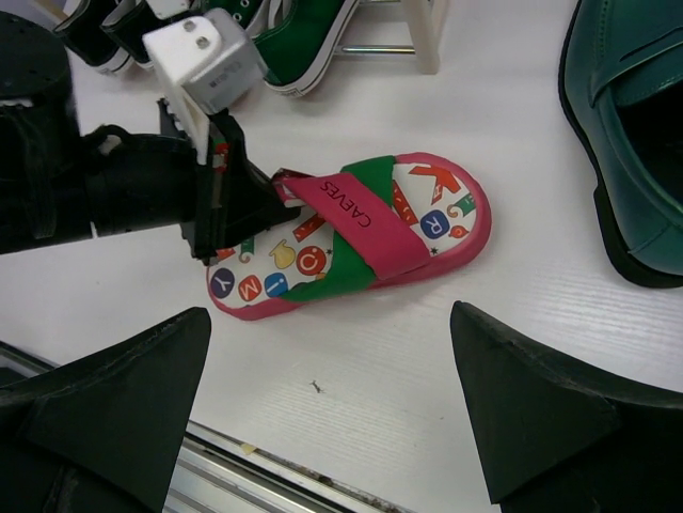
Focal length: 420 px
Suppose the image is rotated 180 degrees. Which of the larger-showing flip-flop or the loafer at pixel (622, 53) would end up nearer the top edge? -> the larger-showing flip-flop
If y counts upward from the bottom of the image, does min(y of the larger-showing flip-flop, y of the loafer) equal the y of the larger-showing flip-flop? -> yes
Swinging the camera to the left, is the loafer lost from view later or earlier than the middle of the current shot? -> earlier
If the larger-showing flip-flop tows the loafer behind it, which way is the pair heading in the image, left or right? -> left
